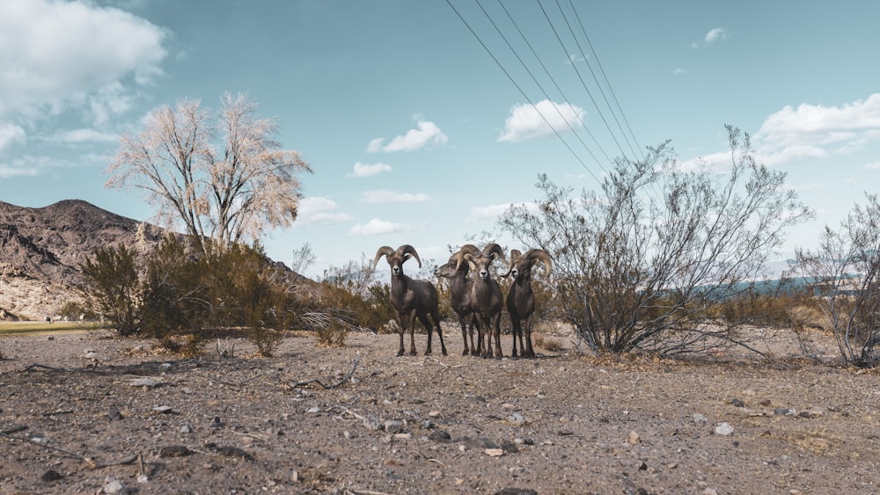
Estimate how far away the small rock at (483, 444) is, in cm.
481.2
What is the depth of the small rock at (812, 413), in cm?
691.4
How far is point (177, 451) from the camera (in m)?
4.066
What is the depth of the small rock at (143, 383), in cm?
672.5
